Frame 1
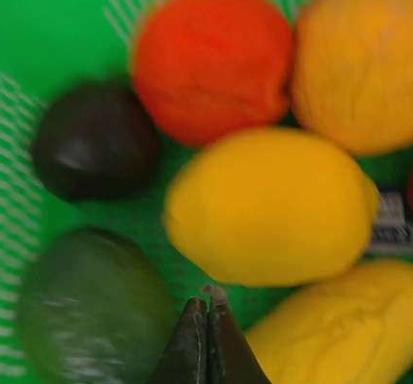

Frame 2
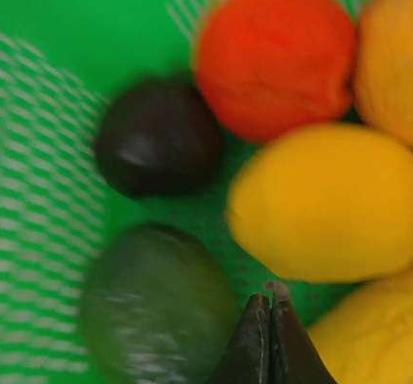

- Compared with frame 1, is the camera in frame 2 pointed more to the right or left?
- Left
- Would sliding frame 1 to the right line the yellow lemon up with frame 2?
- Yes
